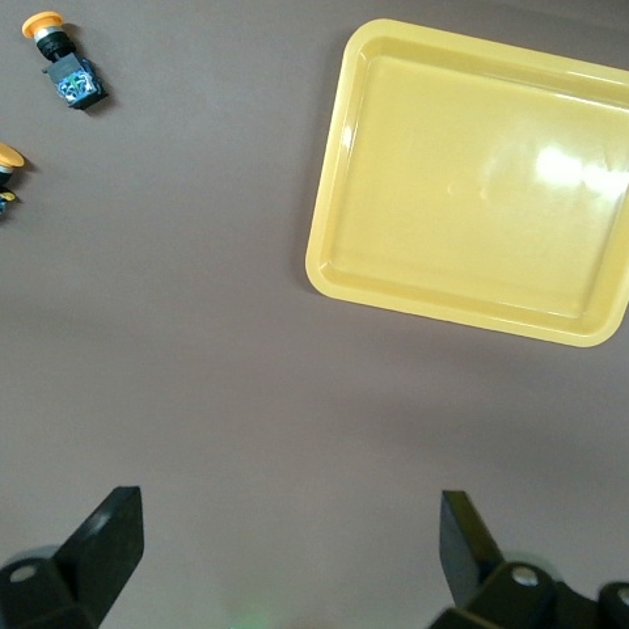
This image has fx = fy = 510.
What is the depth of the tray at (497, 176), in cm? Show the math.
Physical span ≈ 26.8 cm
Edges: (467, 324), (525, 50)
Span in the image = sqrt((525 - 467)^2 + (324 - 50)^2) = 280 px
Depth = focal length * physical span / span in the image = 510 * 26.8 / 280 = 48.8 cm
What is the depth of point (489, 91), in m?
0.50
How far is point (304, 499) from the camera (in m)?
0.61
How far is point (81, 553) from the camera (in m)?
0.11
